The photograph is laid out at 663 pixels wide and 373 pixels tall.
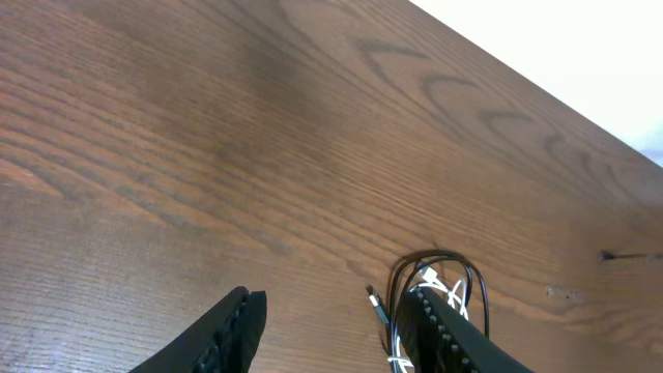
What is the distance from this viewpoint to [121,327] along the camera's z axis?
24.7 cm

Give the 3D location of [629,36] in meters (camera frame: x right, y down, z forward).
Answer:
(0.366, -0.186, 0.413)

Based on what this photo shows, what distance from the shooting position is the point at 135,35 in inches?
11.11

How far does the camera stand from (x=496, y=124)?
1.534 feet

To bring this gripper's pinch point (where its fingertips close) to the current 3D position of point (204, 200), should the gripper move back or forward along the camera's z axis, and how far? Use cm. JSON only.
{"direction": "forward", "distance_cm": 19.1}

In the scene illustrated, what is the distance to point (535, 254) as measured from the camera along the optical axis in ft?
1.505

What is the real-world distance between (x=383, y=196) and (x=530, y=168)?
26.4 centimetres

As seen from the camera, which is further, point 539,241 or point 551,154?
point 551,154

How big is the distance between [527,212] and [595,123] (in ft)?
0.869

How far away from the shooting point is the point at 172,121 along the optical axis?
0.934 ft

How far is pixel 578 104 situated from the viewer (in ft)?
1.800

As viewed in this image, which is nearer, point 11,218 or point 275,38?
point 11,218

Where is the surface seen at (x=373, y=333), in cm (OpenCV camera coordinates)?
(4.0, 14.6, 33.5)

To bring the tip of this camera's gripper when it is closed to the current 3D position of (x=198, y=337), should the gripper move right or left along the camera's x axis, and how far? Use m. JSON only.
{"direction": "left", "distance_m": 0.025}

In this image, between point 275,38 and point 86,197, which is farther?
point 275,38

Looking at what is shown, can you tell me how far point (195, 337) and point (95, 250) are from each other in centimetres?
23.7

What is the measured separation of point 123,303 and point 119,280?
0.057 ft

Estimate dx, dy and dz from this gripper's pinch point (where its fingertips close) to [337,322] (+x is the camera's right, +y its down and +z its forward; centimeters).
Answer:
(0.4, 9.5, 22.4)

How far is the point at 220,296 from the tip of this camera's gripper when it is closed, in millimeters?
215

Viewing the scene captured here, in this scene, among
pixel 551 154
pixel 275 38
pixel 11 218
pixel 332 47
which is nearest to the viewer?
pixel 11 218

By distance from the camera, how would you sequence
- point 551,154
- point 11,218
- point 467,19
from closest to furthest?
point 11,218, point 467,19, point 551,154

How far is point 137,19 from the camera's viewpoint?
0.285 m

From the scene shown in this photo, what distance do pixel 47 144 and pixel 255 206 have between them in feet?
0.524

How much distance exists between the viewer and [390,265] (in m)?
0.355

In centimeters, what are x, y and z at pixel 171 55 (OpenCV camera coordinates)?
(-14.2, -11.5, 29.3)

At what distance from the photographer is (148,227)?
264 mm

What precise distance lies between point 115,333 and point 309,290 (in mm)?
154
